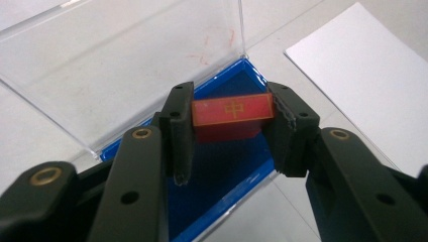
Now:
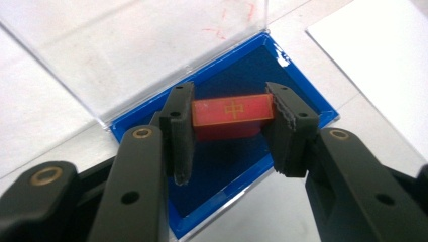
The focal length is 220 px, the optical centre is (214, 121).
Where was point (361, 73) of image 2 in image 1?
[338, 90]
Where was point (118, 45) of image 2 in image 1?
[108, 75]
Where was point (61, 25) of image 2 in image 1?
[53, 59]
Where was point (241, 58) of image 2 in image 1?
[223, 83]
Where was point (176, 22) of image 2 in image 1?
[161, 51]
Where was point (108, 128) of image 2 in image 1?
[98, 157]
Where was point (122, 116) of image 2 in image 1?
[113, 144]
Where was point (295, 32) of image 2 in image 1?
[274, 55]
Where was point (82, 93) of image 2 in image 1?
[74, 122]
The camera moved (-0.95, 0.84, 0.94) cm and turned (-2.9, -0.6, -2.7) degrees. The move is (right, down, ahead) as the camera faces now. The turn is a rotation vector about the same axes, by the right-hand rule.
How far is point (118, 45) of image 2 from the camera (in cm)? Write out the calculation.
In image 1: (108, 75)
Lens distortion: small
Corrected for the turn = (108, 75) rotated by (2.9, 0.6, 2.7) degrees = (112, 59)
Disparity in y = 59 - 45 = 14 px
Pixels from centre = 59 - 121 = -62 px
Depth = (focal length * move down - pixels from centre * move ahead) / disparity = (220 * 0.84 - (-62) * 0.94) / 14 = (184.8 - (-58.28)) / 14 = 243.08 / 14 = 17.4 cm
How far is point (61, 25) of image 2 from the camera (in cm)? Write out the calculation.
In image 1: (53, 59)
Lens distortion: small
Corrected for the turn = (53, 59) rotated by (2.9, 0.6, 2.7) degrees = (57, 40)
Disparity in y = 40 - 25 = 15 px
Pixels from centre = 40 - 121 = -81 px
Depth = (focal length * move down - pixels from centre * move ahead) / disparity = (220 * 0.84 - (-81) * 0.94) / 15 = (184.8 - (-76.14)) / 15 = 260.94 / 15 = 17.4 cm
